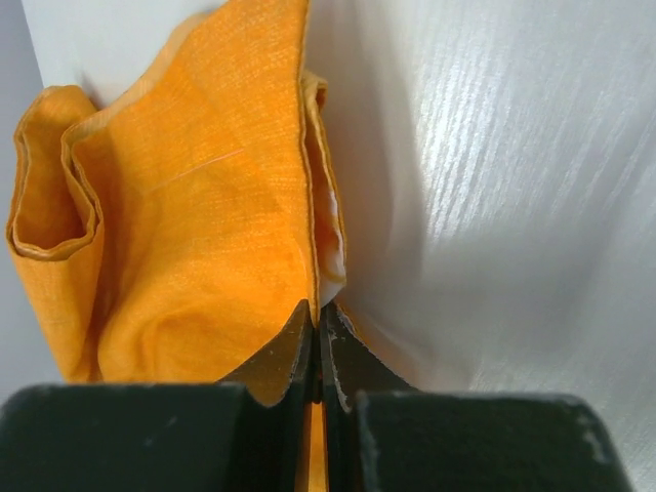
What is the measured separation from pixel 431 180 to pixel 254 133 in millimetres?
61

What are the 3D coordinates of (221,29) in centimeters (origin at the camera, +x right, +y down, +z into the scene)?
(-3.4, -7.1, 12.9)

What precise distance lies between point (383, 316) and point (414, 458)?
10.5 centimetres

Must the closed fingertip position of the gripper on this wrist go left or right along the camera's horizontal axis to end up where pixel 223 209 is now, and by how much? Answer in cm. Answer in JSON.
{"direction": "left", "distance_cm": 3.8}

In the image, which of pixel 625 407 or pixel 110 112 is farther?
pixel 110 112

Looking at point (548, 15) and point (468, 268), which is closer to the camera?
point (548, 15)

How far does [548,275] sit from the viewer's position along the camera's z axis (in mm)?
94

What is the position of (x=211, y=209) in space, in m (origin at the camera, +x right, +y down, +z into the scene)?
(-0.048, -0.017, 0.167)

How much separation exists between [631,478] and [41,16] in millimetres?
367

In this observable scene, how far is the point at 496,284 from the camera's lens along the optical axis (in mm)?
103

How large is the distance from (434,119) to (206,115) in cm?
9.5

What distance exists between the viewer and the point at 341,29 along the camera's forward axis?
10.9 cm

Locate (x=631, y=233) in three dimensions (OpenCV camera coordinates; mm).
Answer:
(61, -3, 80)

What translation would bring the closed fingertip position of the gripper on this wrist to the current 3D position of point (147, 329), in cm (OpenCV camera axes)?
(-9.5, 2.4, 6.9)

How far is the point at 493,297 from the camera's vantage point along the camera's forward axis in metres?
0.10

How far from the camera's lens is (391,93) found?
0.346 feet

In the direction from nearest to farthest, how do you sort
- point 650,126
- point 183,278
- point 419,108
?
point 650,126 → point 419,108 → point 183,278

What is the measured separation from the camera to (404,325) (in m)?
0.13

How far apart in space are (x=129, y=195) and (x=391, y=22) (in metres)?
0.18

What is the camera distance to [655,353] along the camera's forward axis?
0.275 feet

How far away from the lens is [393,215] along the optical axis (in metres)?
0.12

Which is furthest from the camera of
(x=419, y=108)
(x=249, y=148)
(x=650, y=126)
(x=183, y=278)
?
(x=183, y=278)

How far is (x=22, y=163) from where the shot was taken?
20.6 centimetres

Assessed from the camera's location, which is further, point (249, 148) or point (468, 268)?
point (249, 148)

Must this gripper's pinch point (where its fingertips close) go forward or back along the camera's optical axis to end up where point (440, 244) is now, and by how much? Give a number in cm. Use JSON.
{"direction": "back", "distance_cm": 3.8}

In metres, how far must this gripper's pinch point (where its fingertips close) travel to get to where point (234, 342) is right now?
0.05

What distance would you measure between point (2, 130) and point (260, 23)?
1.190 feet
